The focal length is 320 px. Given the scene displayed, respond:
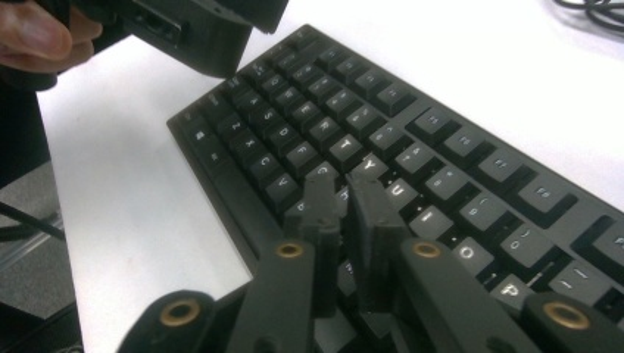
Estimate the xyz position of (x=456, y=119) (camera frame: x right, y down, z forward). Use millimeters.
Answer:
(72, -28, 158)

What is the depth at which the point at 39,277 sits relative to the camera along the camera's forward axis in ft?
3.359

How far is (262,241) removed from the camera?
14.8cm

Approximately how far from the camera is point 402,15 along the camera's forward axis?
24.8 cm

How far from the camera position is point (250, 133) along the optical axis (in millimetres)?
190

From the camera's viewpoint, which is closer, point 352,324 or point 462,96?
point 352,324

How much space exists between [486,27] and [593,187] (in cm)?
13.1

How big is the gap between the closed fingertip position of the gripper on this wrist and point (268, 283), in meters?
0.059

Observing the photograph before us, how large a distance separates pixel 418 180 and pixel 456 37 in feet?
0.439

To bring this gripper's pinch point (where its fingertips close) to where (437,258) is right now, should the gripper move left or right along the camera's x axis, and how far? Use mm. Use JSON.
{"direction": "right", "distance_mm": 17}

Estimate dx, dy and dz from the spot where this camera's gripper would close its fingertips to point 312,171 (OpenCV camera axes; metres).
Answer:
(-0.008, -0.009, 0.050)

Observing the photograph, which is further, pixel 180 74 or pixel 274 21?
pixel 180 74

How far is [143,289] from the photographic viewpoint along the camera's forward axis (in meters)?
0.173

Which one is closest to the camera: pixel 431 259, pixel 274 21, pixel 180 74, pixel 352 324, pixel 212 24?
pixel 431 259

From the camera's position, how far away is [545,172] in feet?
0.431

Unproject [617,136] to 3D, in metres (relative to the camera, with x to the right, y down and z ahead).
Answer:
(0.149, -0.020, 0.155)

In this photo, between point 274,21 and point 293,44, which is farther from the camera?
point 293,44

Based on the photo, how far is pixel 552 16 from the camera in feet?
0.683

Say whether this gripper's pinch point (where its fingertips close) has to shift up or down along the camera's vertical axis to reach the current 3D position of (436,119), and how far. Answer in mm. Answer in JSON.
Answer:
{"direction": "up", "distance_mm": 35}

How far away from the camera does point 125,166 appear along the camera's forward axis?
230 millimetres

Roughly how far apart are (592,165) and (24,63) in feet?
0.915

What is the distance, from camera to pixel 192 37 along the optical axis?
0.106 m

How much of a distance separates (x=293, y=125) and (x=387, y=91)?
57mm

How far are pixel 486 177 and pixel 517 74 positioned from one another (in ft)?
0.311

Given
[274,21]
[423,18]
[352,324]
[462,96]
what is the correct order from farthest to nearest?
1. [423,18]
2. [462,96]
3. [274,21]
4. [352,324]

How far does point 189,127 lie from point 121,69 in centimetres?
15.7

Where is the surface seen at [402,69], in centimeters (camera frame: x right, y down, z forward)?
(6.2, -7.2, 21.6)
